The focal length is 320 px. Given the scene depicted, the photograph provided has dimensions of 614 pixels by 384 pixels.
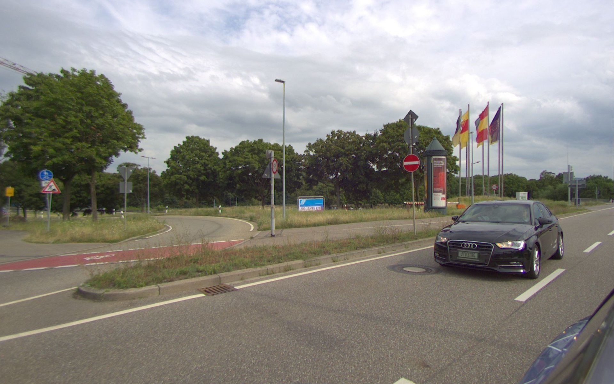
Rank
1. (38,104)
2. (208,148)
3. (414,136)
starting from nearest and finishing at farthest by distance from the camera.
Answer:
(38,104) < (414,136) < (208,148)

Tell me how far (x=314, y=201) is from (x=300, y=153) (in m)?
31.6

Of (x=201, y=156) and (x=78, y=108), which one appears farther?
(x=201, y=156)

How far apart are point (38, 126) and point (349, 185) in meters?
39.6

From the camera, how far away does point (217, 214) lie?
1293 inches

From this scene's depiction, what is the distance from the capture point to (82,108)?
2391 centimetres

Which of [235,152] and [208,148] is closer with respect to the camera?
[235,152]

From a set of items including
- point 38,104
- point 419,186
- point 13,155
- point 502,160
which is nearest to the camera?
point 38,104

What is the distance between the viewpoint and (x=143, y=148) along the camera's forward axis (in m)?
29.1

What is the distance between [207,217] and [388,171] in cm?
2761

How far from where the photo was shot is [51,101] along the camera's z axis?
2402cm

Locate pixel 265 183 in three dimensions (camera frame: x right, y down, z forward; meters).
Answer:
(-7.10, -0.88, 60.61)

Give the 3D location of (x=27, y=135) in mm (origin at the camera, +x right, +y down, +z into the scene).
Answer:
(-24913, -4632, 28724)

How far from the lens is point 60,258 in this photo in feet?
32.1

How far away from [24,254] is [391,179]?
47910 millimetres

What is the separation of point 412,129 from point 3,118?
4326 centimetres

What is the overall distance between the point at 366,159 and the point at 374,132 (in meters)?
4.16

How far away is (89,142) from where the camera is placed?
2567 centimetres

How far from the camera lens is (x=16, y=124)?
28.2m

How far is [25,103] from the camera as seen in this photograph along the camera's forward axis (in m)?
26.9

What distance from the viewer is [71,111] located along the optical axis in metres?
23.0

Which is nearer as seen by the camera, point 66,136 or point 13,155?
point 66,136

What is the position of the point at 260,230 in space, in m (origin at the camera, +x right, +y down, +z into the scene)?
(-2.12, 2.02, 15.94)
